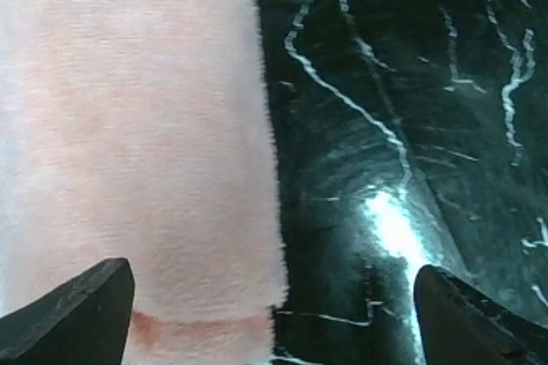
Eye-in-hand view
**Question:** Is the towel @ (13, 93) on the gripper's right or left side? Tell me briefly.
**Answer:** Left.

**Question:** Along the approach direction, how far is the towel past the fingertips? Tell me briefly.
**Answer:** About 7.4 centimeters, forward only.

